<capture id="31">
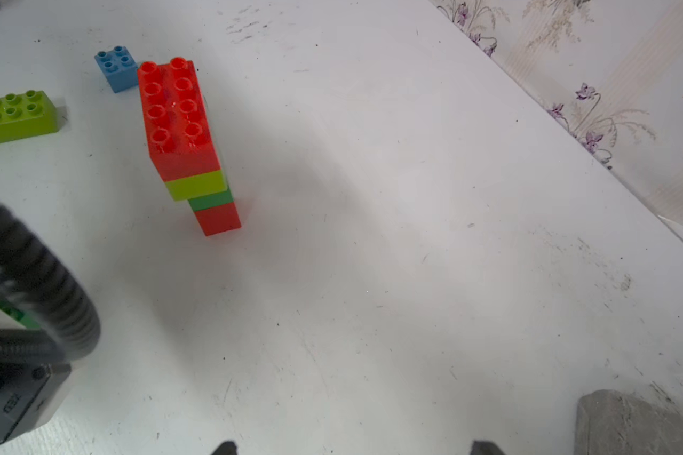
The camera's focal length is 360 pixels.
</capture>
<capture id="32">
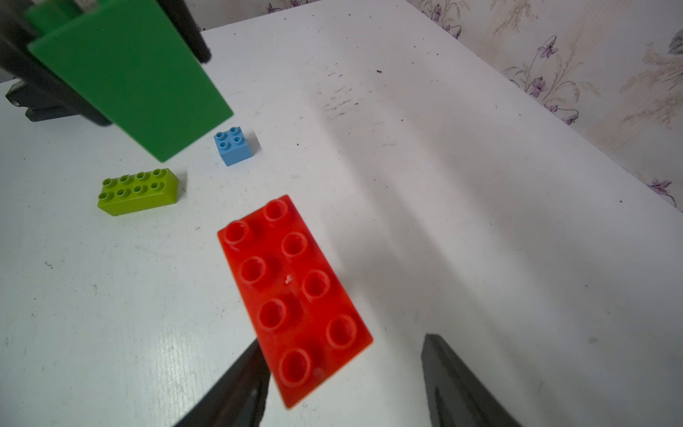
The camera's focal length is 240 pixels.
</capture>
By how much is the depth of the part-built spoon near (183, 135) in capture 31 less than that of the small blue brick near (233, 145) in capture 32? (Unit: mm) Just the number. 79
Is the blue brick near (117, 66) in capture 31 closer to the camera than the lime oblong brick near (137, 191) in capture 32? no
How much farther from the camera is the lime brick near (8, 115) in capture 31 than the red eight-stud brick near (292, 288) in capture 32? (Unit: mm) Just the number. 235
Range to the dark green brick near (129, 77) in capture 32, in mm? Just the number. 68
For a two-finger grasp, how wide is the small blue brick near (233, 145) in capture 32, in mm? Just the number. 33
